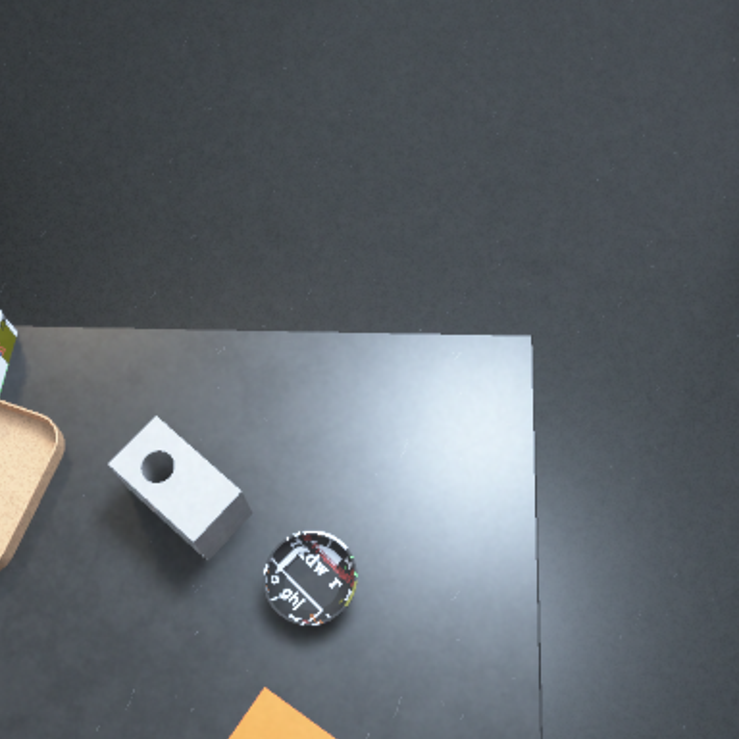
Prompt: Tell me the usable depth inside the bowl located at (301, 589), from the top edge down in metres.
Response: 0.023 meters

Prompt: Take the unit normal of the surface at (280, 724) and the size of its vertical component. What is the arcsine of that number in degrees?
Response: 90°

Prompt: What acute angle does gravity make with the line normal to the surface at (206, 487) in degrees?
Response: 0°

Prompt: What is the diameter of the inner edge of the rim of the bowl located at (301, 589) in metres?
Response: 0.079 meters

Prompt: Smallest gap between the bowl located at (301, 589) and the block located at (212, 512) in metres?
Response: 0.044 meters

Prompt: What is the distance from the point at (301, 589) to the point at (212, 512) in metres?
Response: 0.113 meters

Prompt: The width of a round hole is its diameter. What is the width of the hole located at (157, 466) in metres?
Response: 0.030 meters

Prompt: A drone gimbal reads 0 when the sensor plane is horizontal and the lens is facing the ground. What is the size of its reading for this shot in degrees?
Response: 22°

